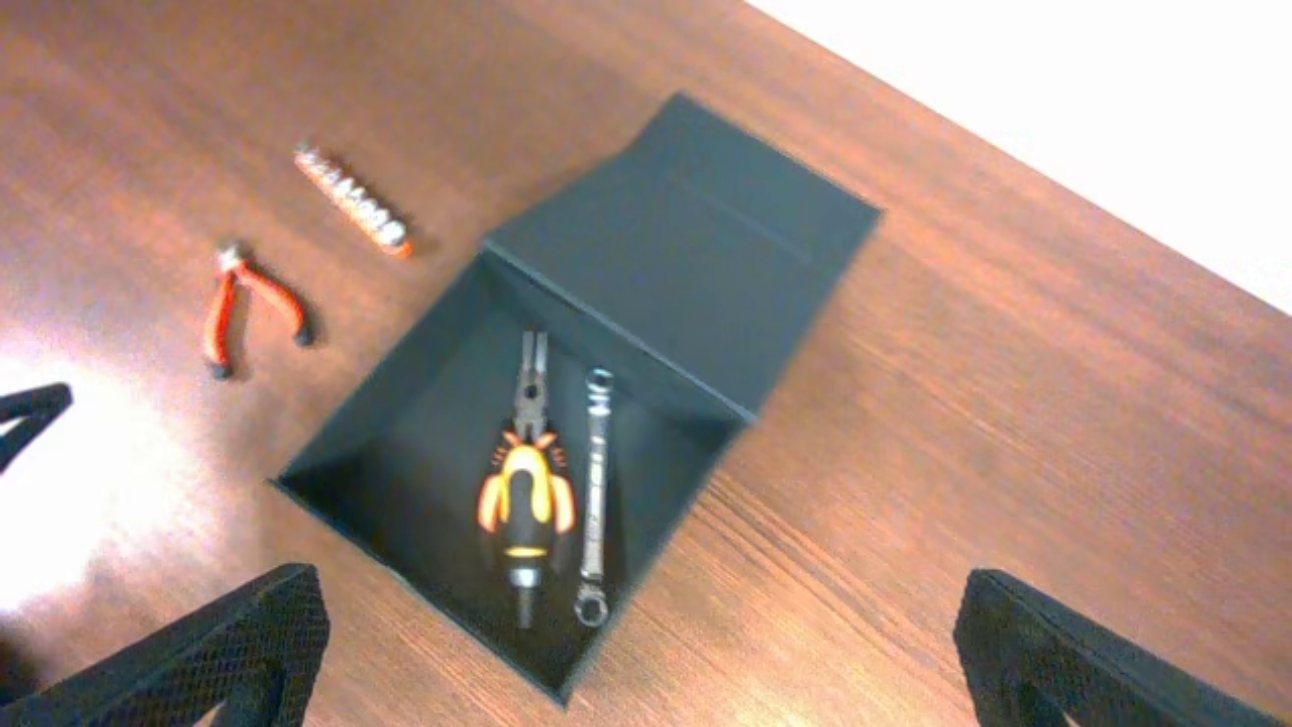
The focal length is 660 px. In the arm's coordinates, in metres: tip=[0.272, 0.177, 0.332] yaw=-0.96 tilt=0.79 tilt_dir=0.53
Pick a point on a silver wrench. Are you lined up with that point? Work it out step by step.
Silver wrench: at (590, 602)
Going straight down, the gripper lands at: (601, 608)
Offset right in the picture ≈ -0.007 m
Offset up in the picture ≈ 0.002 m
Picture right, in the arm's axes = (cos(yaw), sin(yaw)) = (cos(-0.96), sin(-0.96)) = (0.574, -0.819)
Picture up, in the arm's axes = (-sin(yaw), cos(yaw)) = (0.819, 0.574)
Move = offset right · picture right + offset up · picture up = -0.007 · (0.574, -0.819) + 0.002 · (0.819, 0.574) = (-0.002, 0.007) m
New position = tip + move = (0.272, 0.177) + (-0.002, 0.007) = (0.270, 0.184) m
Length of the move = √((-0.002)² + 0.007²) = 0.007 m
Lined up (within 0.02 m)? 0.007 < 0.02, so yes
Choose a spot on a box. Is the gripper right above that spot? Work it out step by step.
Box: at (671, 269)
Going straight down, the gripper lands at: (601, 608)
Offset right in the picture ≈ 0.042 m
Offset up in the picture ≈ 0.217 m
Picture right, in the arm's axes = (cos(yaw), sin(yaw)) = (cos(-0.96), sin(-0.96)) = (0.574, -0.819)
Picture up, in the arm's axes = (-sin(yaw), cos(yaw)) = (0.819, 0.574)
Move = offset right · picture right + offset up · picture up = 0.042 · (0.574, -0.819) + 0.217 · (0.819, 0.574) = (0.202, 0.090) m
New position = tip + move = (0.272, 0.177) + (0.202, 0.090) = (0.474, 0.267) m
Length of the move = √(0.202² + 0.090²) = 0.221 m
Lined up (within 0.02 m)? 0.221 ≥ 0.02, so no
